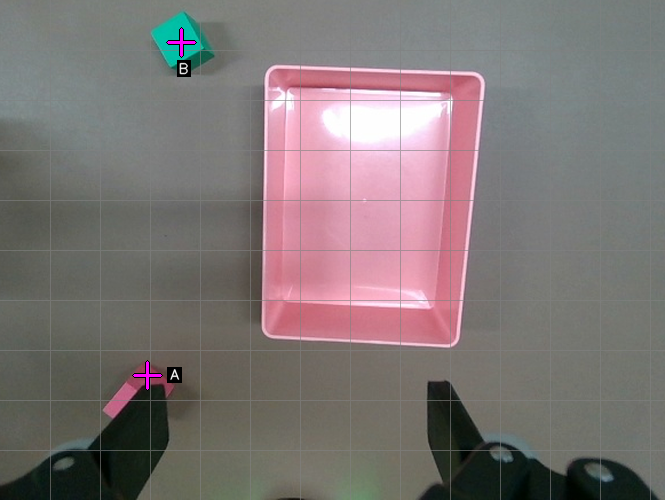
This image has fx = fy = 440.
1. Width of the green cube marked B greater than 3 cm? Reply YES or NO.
YES
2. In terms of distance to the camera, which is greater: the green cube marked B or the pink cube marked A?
the pink cube
